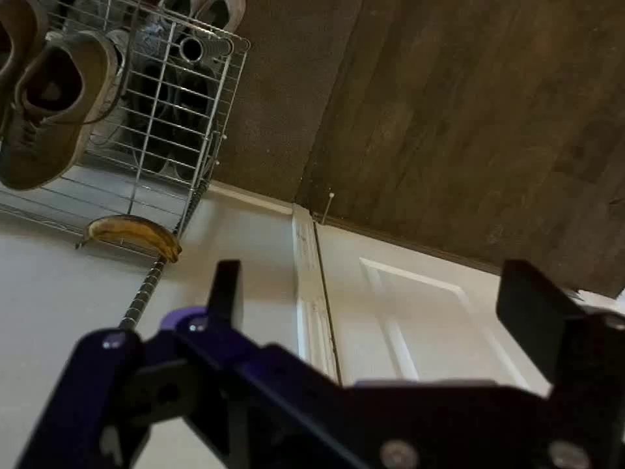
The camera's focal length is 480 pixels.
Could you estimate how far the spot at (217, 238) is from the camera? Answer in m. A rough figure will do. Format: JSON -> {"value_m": 1.12}
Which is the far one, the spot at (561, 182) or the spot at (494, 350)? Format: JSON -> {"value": "spot at (561, 182)"}
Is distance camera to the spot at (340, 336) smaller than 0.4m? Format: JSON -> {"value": false}
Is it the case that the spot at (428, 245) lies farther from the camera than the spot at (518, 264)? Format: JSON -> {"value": true}
